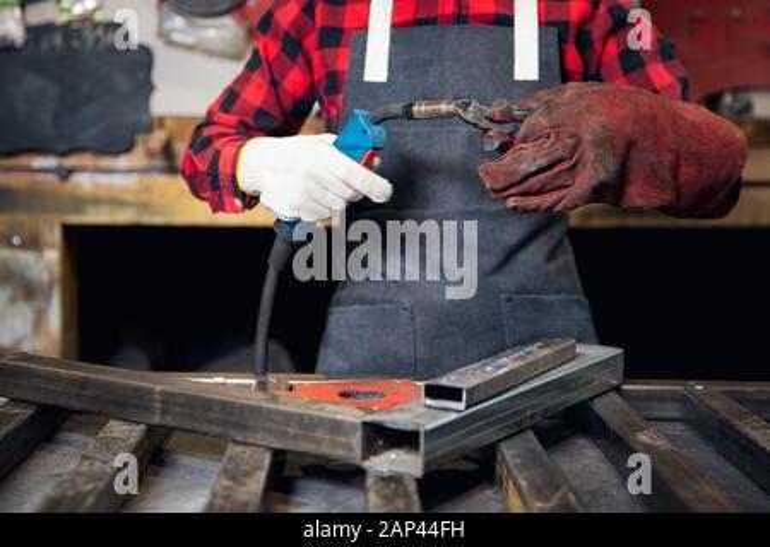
In the actual world, pixel (62, 395) is how far from the red leather welding glove seen at (616, 154)? Round it. Reply in plain English.
Estimated: 2 feet.
Is the red leather welding glove seen at (616, 154) more distant from the camera than 12 feet? Yes or no?
no
Judging from the image, how far is the black rubber hose seen at (269, 296) from pixel (534, 284)? Round it. Reply in plain English.
I get 1 foot.
Of pixel (375, 274) and pixel (62, 395), which has the smaller depth? Reply in plain English.
Pixel (62, 395) is the nearer one.
How much distance separates the camera from the white knit glove seen at (305, 176)? Round it. Reply in plain English.
Close to 6 feet.
Need depth of the black rubber hose seen at (269, 296) from the camera. Round it. Reply in plain English.
It's about 6 feet away.
